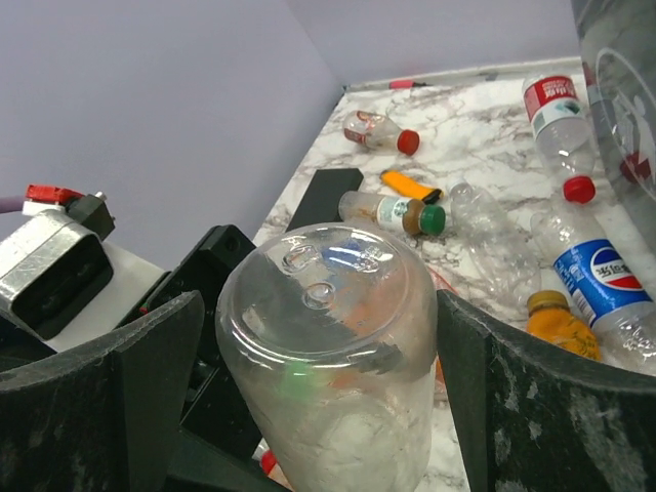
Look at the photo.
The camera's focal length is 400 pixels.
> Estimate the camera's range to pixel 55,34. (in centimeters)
Pixel 55,34 sits about 56.2 centimeters away.
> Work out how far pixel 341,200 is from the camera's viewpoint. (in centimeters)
It's 66.3 centimeters away.
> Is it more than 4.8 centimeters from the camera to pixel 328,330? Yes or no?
Yes.
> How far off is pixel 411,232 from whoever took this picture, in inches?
Close to 22.9 inches.
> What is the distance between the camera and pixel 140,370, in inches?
The depth is 4.0 inches.
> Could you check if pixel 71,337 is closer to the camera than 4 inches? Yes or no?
No.
